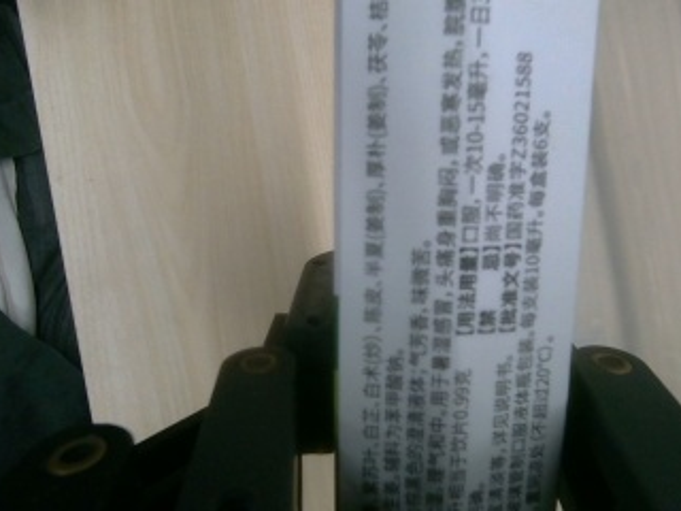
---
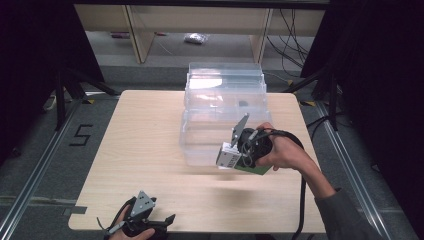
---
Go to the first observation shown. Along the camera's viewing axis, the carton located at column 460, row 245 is six centimetres out.
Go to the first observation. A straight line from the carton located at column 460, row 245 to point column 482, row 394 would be two centimetres long.
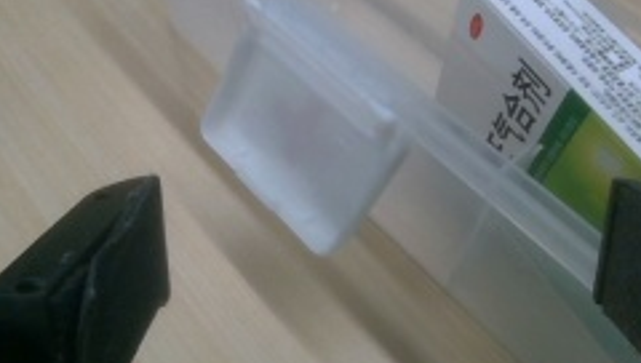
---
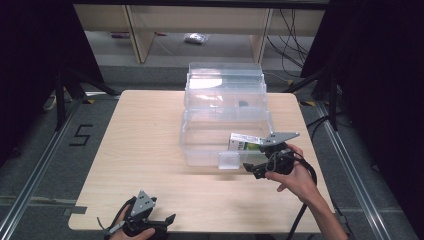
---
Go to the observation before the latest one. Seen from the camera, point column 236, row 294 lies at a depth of twenty-four centimetres.
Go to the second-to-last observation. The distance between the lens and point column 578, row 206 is eighteen centimetres.
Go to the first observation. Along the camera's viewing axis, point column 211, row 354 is twenty-six centimetres out.
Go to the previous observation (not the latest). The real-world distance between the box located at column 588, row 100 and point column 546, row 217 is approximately four centimetres.
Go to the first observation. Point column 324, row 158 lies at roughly twenty-six centimetres from the camera.
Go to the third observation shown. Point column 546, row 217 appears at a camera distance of fourteen centimetres.
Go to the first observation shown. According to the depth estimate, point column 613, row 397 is six centimetres from the camera.
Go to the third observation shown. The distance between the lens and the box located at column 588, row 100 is sixteen centimetres.
